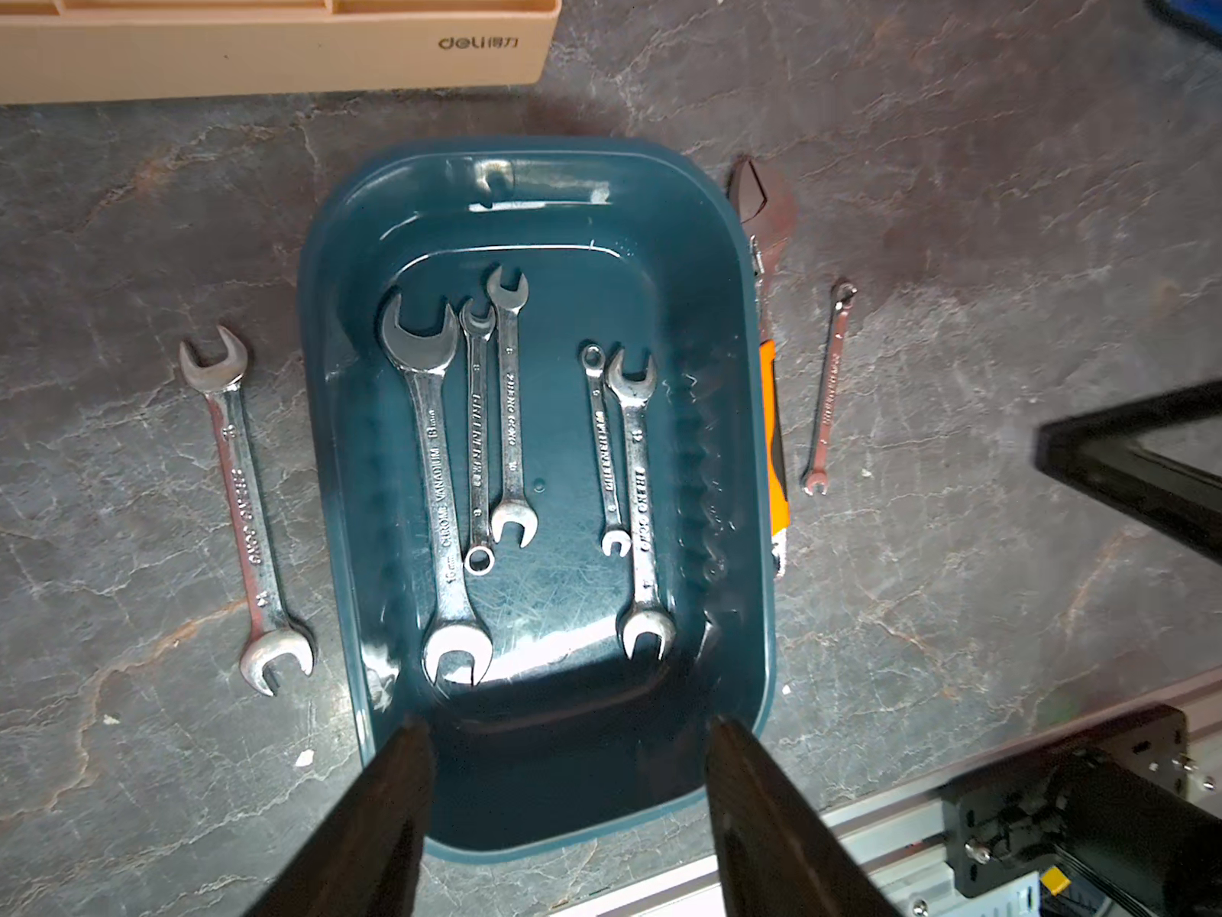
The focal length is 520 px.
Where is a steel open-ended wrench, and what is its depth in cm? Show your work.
Position in the image: (643, 619)
Edge pixels: (627, 379), (646, 633)
Apparent size = √((646 - 627)² + (633 - 379)²) = 255 px
True size ≈ 12.1 cm
Depth = focal length × true size / apparent size = 520 × 12.1 / 255 = 24.7 cm
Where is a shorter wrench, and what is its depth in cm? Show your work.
Position in the image: (592, 358)
Edge pixels: (594, 344), (617, 551)
Apparent size = √((617 - 594)² + (551 - 344)²) = 208 px
True size ≈ 9.8 cm
Depth = focal length × true size / apparent size = 520 × 9.8 / 208 = 24.5 cm
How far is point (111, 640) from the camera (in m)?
0.22
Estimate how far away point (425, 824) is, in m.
0.09
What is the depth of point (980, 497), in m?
0.32
